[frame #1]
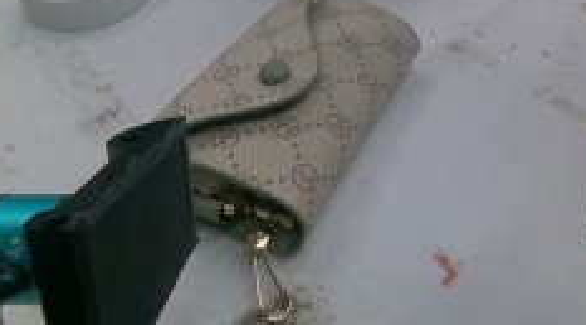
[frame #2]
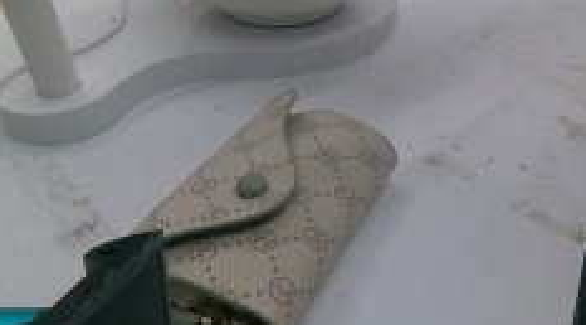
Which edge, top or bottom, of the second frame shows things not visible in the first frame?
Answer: top
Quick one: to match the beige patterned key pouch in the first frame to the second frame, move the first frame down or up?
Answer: down
